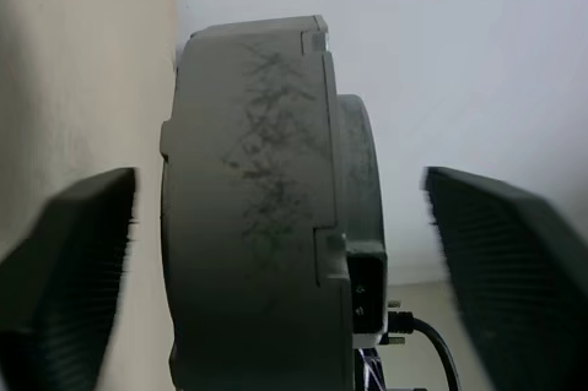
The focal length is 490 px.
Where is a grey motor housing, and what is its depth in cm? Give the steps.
Location: (275, 251)
Endpoints: (162, 239), (382, 221)
Size in the image = sqrt((382 - 162)^2 + (239 - 221)^2) = 221 px
Real size: about 3.8 cm
Depth = focal length * real size / size in the image = 490 * 3.8 / 221 = 8.4 cm
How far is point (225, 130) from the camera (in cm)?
8.8
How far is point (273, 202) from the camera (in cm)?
8.0
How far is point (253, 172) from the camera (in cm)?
8.2
